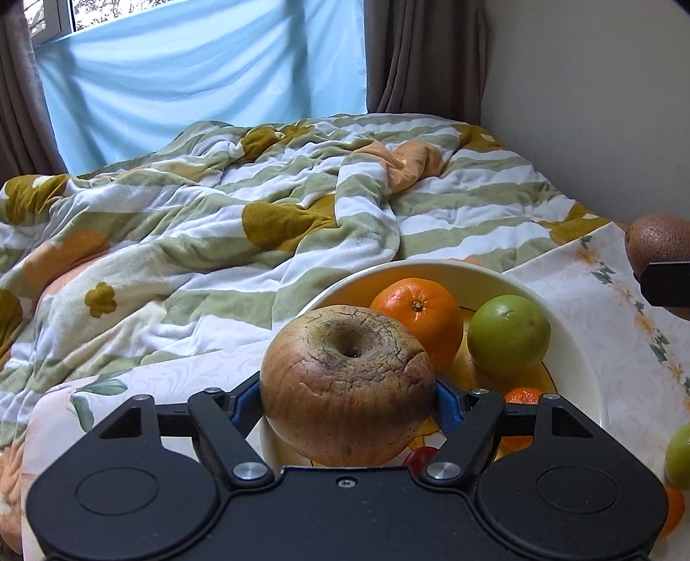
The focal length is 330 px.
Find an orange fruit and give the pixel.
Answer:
(673, 511)

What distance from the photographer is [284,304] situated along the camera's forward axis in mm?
420

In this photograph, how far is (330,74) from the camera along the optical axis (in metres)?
1.131

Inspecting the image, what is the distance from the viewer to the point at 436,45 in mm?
968

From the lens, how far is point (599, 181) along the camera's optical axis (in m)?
0.673

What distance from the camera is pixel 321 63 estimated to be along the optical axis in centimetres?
108.7

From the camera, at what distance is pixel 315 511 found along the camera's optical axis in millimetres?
48

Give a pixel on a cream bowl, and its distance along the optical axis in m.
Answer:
(564, 354), 0.171 m

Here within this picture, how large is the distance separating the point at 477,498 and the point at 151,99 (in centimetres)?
140.0

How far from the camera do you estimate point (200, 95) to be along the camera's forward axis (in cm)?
102.1

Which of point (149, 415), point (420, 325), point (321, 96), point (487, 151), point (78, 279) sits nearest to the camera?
point (149, 415)

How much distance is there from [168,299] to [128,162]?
2.512ft

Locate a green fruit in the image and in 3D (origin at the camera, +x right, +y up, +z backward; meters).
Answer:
[507, 335], at (0.087, -0.028, -0.158)

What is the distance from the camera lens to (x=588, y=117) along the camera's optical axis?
63.0cm

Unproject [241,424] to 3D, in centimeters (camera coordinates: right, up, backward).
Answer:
(-3.5, -4.8, -9.8)

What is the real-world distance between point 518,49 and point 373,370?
46.56 inches

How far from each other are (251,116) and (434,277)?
1.211m

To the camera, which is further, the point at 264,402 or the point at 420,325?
the point at 420,325

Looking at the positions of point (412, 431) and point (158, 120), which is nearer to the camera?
point (412, 431)

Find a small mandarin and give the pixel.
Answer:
[520, 397]

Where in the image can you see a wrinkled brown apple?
(347, 383)

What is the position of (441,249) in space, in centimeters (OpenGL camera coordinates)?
(16.2, 5.4, -53.7)

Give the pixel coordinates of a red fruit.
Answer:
[419,458]
